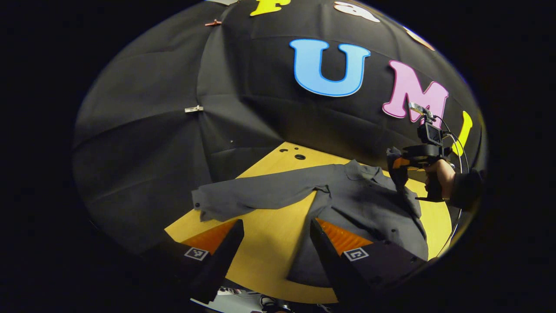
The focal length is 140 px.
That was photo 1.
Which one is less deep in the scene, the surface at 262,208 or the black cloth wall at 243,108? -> the surface at 262,208
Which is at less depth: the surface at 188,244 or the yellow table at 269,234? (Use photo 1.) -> the surface at 188,244
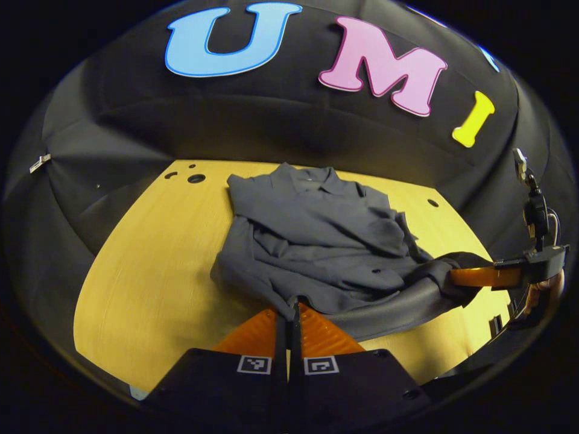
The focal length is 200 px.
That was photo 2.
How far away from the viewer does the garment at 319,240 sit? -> 0.323 meters
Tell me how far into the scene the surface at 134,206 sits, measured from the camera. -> 0.373 meters
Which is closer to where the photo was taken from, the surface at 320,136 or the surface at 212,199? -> the surface at 212,199
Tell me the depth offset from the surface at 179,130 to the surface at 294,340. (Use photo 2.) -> -0.367 meters
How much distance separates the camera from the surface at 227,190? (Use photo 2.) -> 0.466 meters
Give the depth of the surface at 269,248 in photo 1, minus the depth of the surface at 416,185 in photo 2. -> -0.430 meters
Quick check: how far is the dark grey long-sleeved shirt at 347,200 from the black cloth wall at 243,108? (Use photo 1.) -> 0.688 meters
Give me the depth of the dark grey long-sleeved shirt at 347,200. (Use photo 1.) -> 0.400 meters
